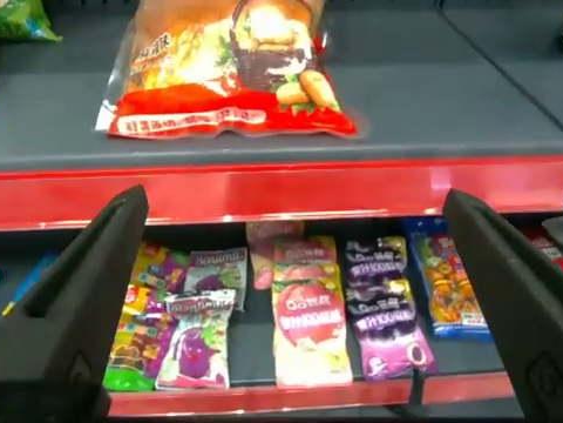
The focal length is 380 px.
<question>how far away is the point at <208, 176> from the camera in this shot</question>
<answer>0.257 m.</answer>
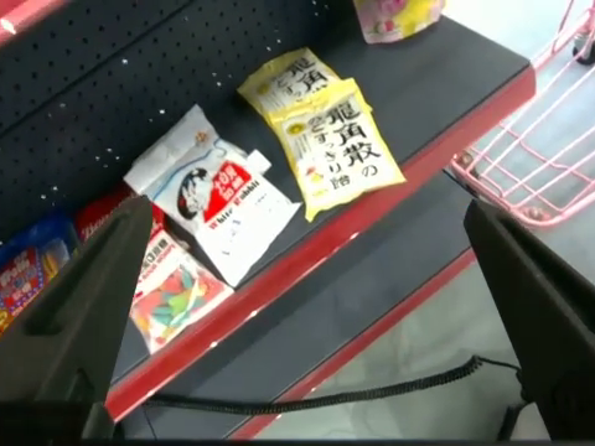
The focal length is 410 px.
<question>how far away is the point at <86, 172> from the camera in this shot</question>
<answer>0.604 m.</answer>
